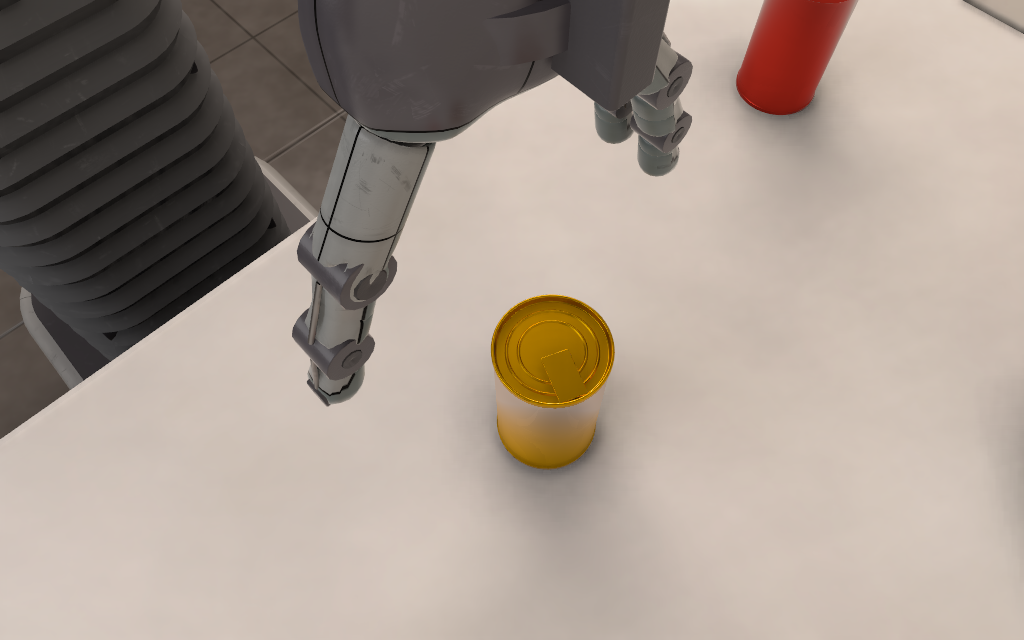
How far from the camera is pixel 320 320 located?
0.713ft

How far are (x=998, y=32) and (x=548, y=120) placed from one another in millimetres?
362

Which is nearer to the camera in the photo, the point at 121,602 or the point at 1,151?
the point at 121,602

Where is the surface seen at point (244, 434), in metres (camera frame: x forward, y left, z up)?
(0.430, 0.155, -0.067)

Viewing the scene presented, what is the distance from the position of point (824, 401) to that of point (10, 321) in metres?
1.566

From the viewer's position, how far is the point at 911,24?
0.580 metres

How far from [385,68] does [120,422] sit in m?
0.369

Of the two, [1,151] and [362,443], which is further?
[1,151]

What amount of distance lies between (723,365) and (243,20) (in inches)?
70.84

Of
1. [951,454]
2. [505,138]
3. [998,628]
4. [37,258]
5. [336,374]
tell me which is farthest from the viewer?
[37,258]

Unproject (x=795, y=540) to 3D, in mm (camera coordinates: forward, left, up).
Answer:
(399, -153, -119)

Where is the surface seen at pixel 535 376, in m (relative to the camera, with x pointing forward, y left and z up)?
(0.341, -0.011, -0.026)

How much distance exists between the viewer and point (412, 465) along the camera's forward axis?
1.379 ft

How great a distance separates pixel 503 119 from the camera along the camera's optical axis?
0.539 metres

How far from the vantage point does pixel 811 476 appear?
415 mm

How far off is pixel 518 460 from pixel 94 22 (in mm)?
551

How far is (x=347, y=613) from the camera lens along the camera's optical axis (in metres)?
0.384

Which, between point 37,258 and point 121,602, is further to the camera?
point 37,258

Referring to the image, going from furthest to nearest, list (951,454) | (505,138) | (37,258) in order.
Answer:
(37,258) → (505,138) → (951,454)

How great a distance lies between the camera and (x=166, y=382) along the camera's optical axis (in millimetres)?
446

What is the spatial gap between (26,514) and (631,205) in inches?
16.01

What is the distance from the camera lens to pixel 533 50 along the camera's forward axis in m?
0.152

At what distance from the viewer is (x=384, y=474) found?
418mm
